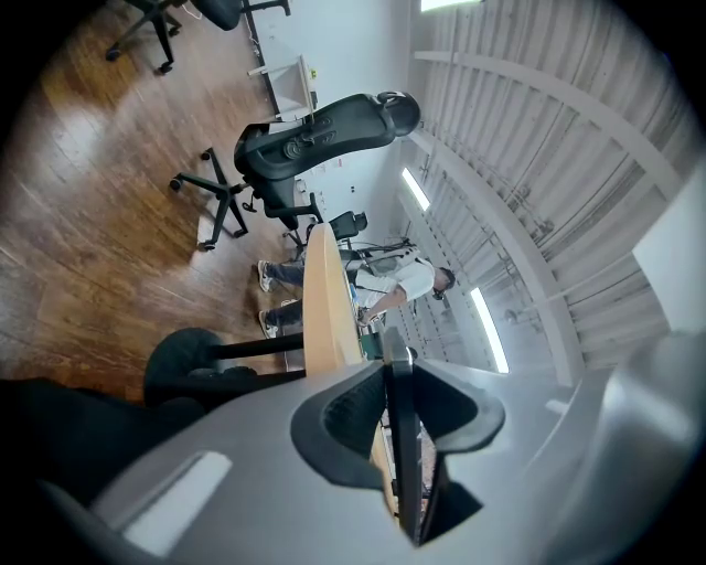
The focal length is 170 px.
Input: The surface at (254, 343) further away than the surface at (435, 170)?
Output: no
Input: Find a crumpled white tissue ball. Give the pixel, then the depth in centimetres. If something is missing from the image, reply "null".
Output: null
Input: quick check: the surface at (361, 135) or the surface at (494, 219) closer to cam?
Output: The surface at (361, 135), it seems.
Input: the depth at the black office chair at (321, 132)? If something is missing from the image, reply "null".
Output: Approximately 63.8 cm.
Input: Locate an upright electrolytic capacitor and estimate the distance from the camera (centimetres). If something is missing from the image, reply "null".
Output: null
